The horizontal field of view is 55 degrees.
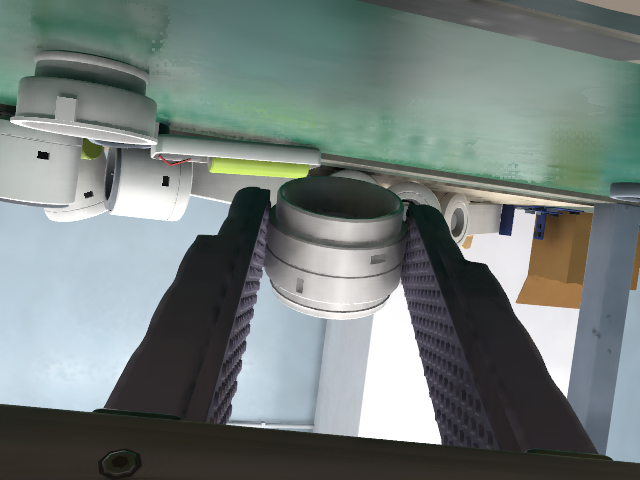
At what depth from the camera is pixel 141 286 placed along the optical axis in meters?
2.546

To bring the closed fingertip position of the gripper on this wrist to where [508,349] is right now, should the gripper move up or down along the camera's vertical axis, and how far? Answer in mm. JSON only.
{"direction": "down", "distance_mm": 26}

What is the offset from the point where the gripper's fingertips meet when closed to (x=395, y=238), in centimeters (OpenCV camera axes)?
(1.8, 0.3, -2.0)

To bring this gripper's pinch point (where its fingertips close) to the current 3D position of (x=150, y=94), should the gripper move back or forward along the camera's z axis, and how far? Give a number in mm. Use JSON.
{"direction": "forward", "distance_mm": 65}

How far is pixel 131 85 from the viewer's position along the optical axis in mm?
213

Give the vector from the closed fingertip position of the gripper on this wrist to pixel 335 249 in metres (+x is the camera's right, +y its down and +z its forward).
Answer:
(-0.001, 0.007, -0.030)

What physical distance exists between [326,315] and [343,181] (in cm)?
5.0

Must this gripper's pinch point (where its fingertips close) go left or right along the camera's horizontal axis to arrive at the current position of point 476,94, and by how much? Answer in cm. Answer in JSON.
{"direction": "right", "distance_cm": 4.4}

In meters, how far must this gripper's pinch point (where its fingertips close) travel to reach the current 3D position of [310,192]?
0.016

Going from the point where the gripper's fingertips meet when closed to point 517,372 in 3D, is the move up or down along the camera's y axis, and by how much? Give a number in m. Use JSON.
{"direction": "down", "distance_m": 0.029}

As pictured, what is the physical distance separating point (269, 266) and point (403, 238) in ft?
0.142

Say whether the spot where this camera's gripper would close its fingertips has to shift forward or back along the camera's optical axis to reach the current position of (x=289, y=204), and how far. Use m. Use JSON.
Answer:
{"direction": "back", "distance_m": 0.024}

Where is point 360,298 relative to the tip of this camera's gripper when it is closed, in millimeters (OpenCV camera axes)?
(7, 22, -22)

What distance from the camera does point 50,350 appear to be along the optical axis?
2467 mm

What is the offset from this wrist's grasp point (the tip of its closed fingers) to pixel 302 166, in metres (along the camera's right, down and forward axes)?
(-0.017, -0.045, 0.194)

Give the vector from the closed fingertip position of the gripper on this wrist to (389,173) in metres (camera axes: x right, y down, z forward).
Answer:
(0.051, -0.050, 0.283)

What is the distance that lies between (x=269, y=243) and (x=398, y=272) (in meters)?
0.042

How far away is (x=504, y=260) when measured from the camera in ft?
7.822

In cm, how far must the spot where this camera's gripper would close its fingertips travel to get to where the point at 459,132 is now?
9.7

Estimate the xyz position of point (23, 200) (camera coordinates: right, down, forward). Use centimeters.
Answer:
(-18.4, -2.4, 37.8)
